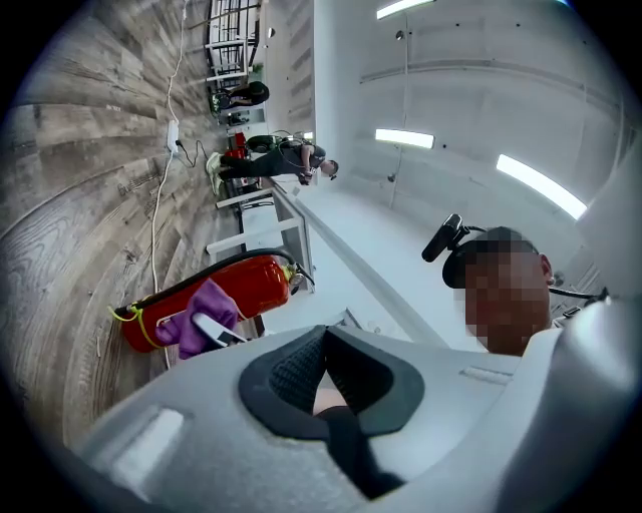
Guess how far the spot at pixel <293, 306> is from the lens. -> 159 centimetres.
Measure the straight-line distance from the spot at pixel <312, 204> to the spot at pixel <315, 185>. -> 89 centimetres.
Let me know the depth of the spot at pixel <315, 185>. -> 373 centimetres.
